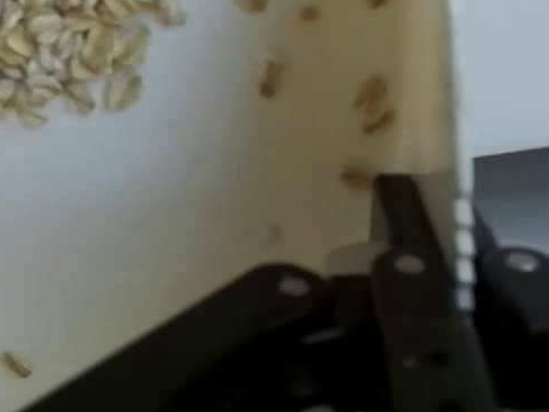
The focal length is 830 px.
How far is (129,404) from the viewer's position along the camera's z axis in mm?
97

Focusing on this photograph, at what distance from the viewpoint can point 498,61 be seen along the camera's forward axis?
271 millimetres

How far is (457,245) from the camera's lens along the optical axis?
0.458ft

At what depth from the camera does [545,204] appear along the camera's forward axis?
31.9 centimetres

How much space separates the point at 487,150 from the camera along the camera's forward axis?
0.287 metres

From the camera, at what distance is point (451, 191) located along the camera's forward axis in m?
0.152

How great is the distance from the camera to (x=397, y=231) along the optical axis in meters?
0.144

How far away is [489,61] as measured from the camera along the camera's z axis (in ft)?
0.891

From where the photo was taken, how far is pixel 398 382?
95mm
